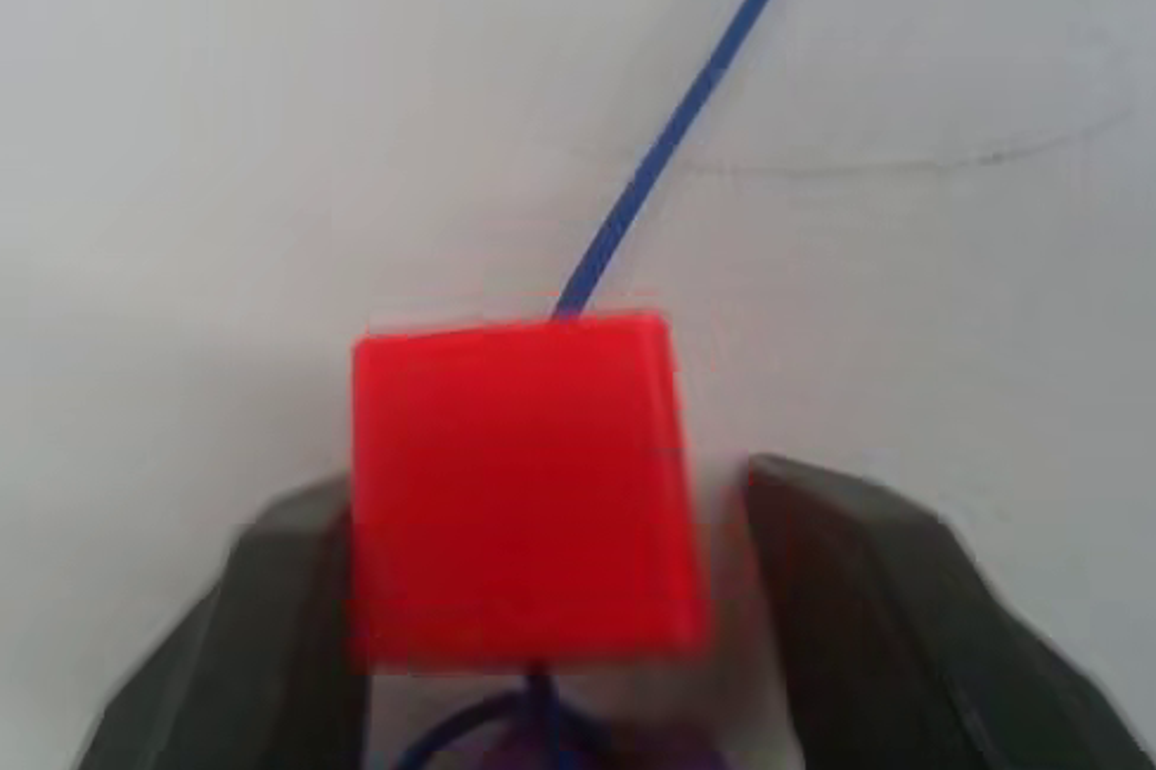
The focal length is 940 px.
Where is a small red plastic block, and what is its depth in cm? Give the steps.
Pixel: (522, 515)
Edge pixels: (505, 325), (535, 662)
Size in pixels = √((535 − 505)² + (662 − 325)²) = 338 px
Physical size ≈ 3.0 cm
Distance from the camera = focal length × physical size ÷ size in pixels = 940 × 3.0 ÷ 338 = 8.3 cm
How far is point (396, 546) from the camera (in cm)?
8.2
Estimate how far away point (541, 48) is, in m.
0.121
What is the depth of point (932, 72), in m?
0.112
